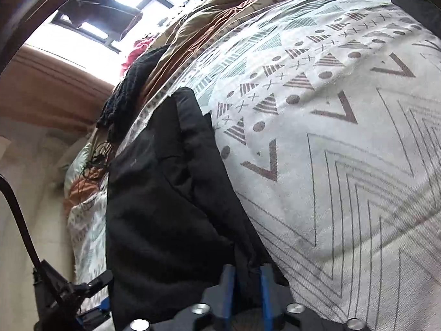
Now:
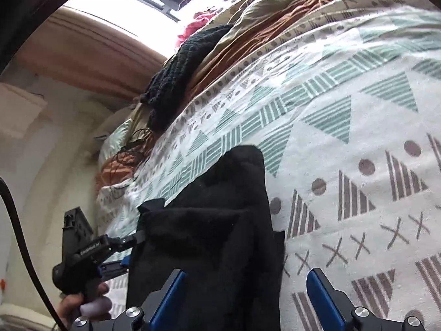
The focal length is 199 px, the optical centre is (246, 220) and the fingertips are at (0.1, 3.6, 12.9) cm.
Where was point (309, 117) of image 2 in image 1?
[224, 75]
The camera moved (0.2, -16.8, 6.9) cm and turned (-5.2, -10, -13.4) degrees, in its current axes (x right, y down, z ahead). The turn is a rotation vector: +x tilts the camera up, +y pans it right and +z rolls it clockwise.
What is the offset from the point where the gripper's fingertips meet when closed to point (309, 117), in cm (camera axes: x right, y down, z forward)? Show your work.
In image 1: (224, 75)
Lens distortion: too large to triangulate
Depth by eye: about 19.3 cm
Right of the camera: about 7.1 cm
Down from the camera: about -11.5 cm
From the fingertips = (right, down, depth) - fingertips = (7.1, -11.5, 19.3) - (0.1, 3.6, 12.9) = (7.0, -15.1, 6.4) cm
Between the fingers? no
